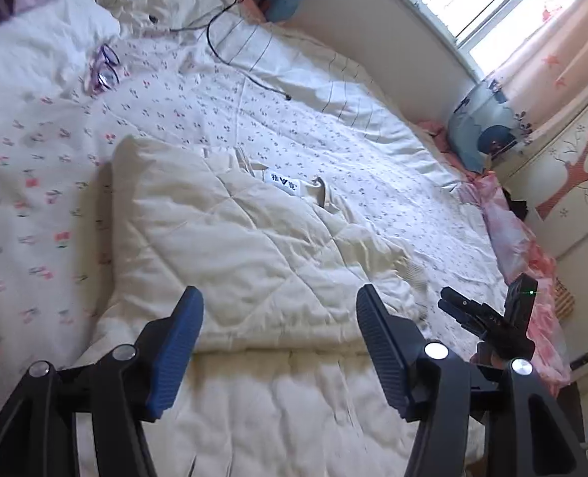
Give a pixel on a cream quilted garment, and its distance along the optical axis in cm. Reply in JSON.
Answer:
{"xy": [259, 241], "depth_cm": 29.4}

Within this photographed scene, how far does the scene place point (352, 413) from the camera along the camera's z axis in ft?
0.923

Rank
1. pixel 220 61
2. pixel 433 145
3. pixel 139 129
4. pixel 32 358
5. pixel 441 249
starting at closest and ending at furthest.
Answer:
pixel 32 358
pixel 139 129
pixel 220 61
pixel 441 249
pixel 433 145

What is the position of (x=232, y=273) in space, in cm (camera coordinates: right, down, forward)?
(-5.2, 3.0, 26.2)

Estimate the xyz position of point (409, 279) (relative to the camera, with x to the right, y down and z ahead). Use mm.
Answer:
(200, 72, 506)

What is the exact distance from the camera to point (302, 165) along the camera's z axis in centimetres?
56.9

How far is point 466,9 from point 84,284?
1.747 m

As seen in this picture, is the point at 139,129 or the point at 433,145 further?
the point at 433,145

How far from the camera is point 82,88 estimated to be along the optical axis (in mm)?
314

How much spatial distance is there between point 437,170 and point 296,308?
40.00 inches

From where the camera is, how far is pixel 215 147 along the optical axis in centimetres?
43.0

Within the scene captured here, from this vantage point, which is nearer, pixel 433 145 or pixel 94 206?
pixel 94 206

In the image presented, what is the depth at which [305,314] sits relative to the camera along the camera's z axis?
0.282m

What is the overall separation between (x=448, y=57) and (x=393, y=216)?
98.8cm

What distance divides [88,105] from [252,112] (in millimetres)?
349

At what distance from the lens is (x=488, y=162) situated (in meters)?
1.383

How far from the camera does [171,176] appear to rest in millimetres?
280

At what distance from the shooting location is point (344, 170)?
26.28 inches

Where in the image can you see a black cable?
(209, 37)
